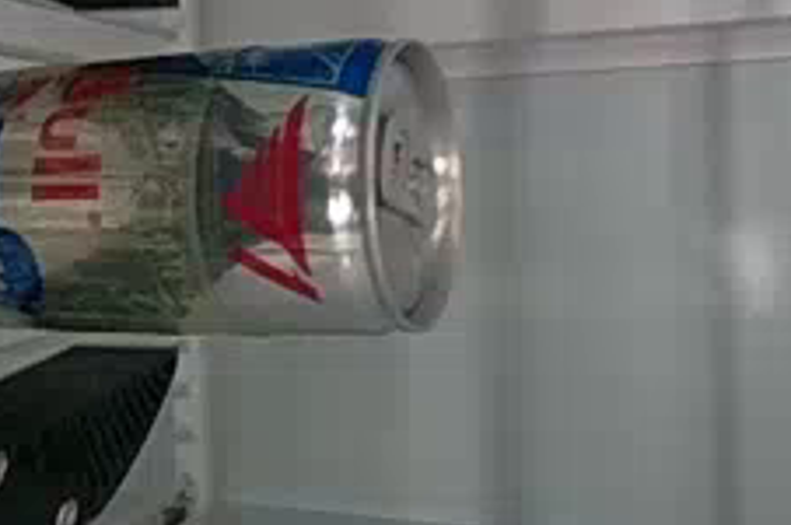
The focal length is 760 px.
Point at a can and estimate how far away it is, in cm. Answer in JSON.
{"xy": [194, 190], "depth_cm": 12.7}
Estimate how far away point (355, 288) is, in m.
0.120
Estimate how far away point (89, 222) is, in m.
0.130
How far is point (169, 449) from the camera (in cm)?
29.2
